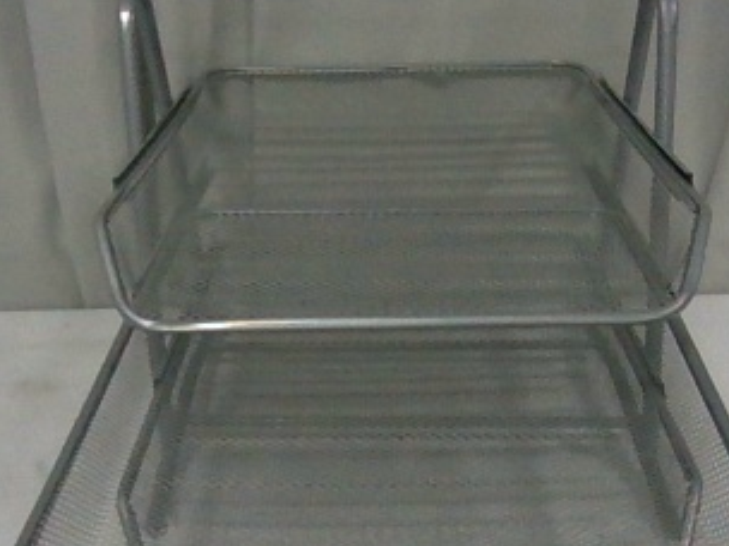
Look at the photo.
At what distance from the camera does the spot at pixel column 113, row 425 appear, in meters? ~0.401 meters.
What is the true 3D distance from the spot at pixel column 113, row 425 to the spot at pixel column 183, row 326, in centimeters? ~5.5 centimeters.
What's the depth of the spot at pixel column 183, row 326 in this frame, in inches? ~15.3 inches.
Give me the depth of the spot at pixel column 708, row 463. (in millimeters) ~361 millimeters.
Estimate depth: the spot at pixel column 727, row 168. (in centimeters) ~70.7 centimeters.
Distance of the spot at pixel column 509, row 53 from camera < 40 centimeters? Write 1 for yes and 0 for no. 0
